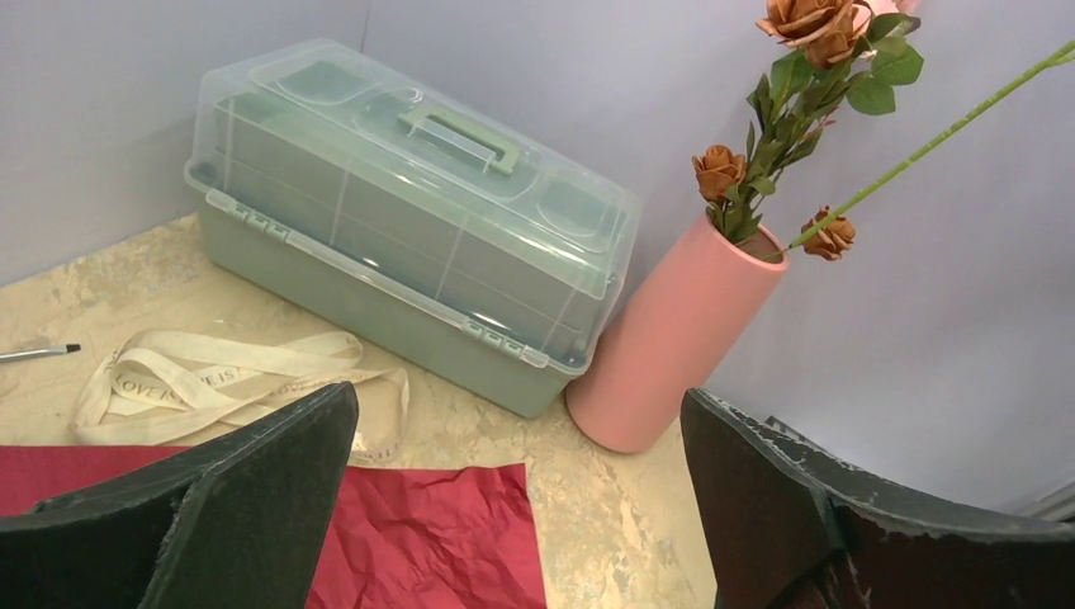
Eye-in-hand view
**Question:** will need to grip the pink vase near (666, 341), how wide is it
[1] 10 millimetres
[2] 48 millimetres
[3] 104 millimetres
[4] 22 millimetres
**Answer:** [3] 104 millimetres

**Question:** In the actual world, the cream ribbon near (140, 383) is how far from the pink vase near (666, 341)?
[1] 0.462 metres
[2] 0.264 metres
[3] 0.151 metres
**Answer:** [1] 0.462 metres

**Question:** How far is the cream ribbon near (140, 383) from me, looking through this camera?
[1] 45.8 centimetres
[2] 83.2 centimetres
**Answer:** [1] 45.8 centimetres

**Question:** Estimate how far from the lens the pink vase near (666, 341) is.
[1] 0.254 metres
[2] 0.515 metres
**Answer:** [2] 0.515 metres

